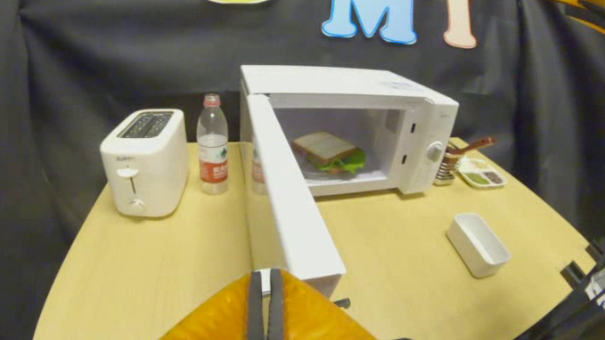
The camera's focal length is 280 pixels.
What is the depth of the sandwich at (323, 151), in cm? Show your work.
Actual span ≈ 17.7 cm
Edges: (295, 139), (361, 168)
Apparent span = √((361 - 295)² + (168 - 139)²) = 72 px
Depth = focal length · actual span / apparent span = 280 · 17.7 / 72 = 68.8 cm
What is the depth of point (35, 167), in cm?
71.0
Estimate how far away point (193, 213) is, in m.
0.553
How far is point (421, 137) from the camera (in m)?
0.558
